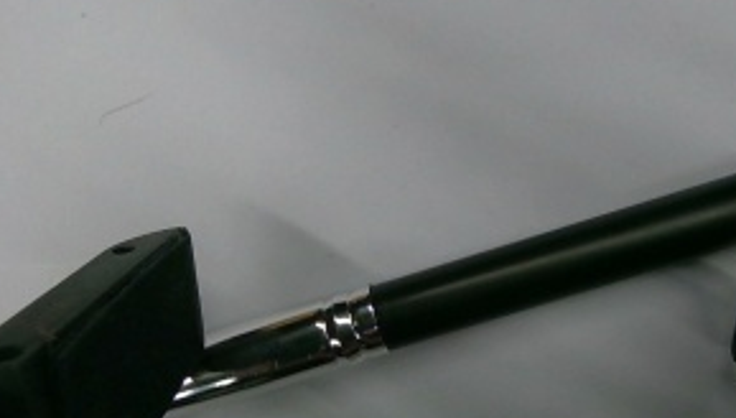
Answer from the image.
- Work out which of the black brush seen at (566, 256) and the surface at (120, 144) is closer to the camera. Tell me briefly.
- Pretty sure it's the black brush seen at (566, 256).
